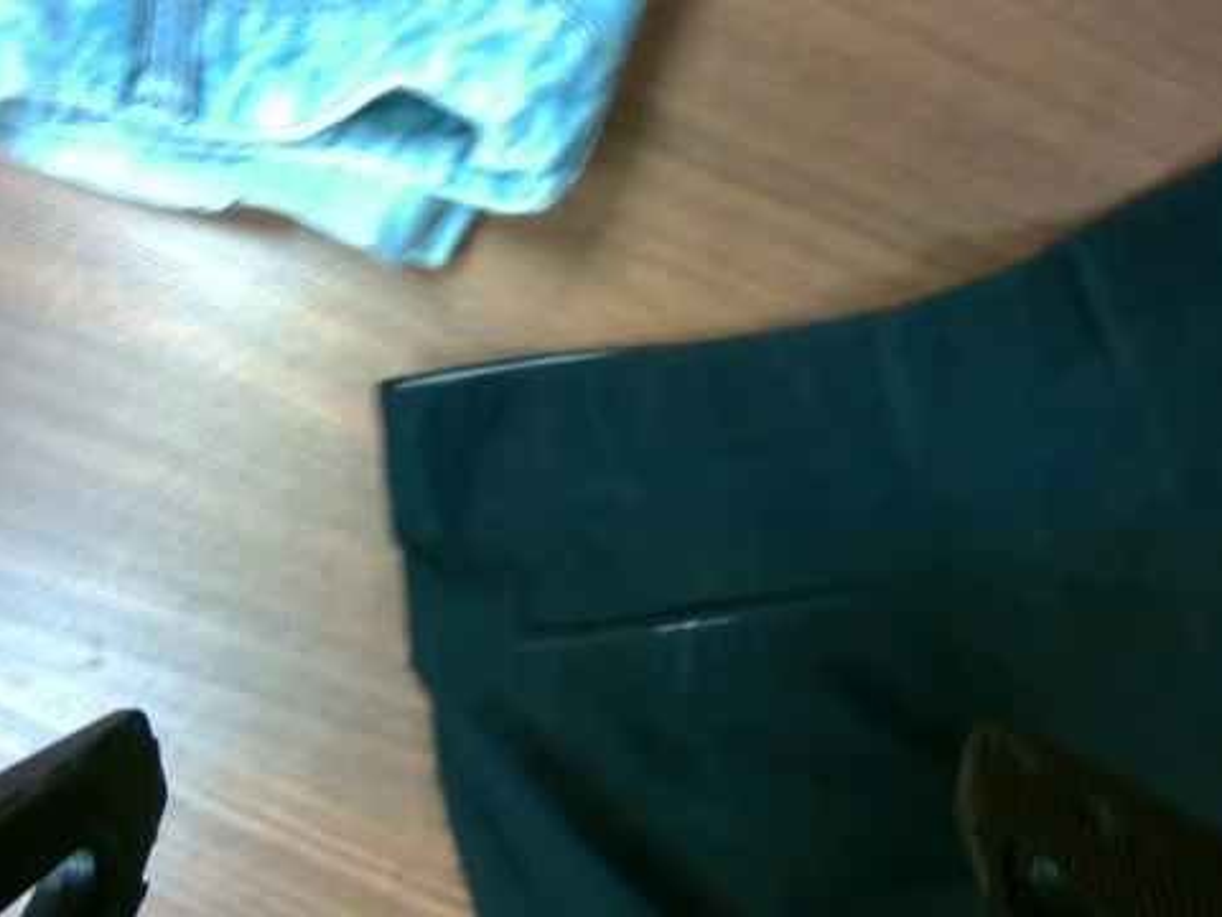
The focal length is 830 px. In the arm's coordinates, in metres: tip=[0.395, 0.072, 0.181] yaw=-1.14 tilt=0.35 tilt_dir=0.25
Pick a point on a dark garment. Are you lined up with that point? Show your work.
Dark garment: pixel (795, 546)
Spot straight below the gripper: (527, 497)
Offset right in the image ≈ 0.096 m
Offset up in the image ≈ -0.018 m
Image right, in the arm's axes = (cos(yaw), sin(yaw)) = (cos(-1.14), sin(-1.14)) = (0.418, -0.909)
Image up, in the arm's axes = (-sin(yaw), cos(yaw)) = (0.909, 0.418)
Move = offset right × image right + offset up × image up = 0.096 × (0.418, -0.909) + (-0.018) × (0.909, 0.418) = (0.024, -0.095) m
New position = tip + move = (0.395, 0.072) + (0.024, -0.095) = (0.419, -0.023) m
Length of the move = √(0.024² + (-0.095)²) = 0.098 m
Lined up (within 0.02 m)? 0.098 ≥ 0.02, so no
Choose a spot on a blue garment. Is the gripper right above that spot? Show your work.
Blue garment: pixel (176, 123)
Spot straight below the gripper: (527, 497)
Offset right in the image ≈ -0.098 m
Offset up in the image ≈ 0.112 m
Image right, in the arm's axes = (cos(yaw), sin(yaw)) = (cos(-1.14), sin(-1.14)) = (0.418, -0.909)
Image up, in the arm's axes = (-sin(yaw), cos(yaw)) = (0.909, 0.418)
Move = offset right × image right + offset up × image up = -0.098 × (0.418, -0.909) + 0.112 × (0.909, 0.418) = (0.061, 0.136) m
New position = tip + move = (0.395, 0.072) + (0.061, 0.136) = (0.456, 0.208) m
Length of the move = √(0.061² + 0.136²) = 0.149 m
Lined up (within 0.02 m)? 0.149 ≥ 0.02, so no
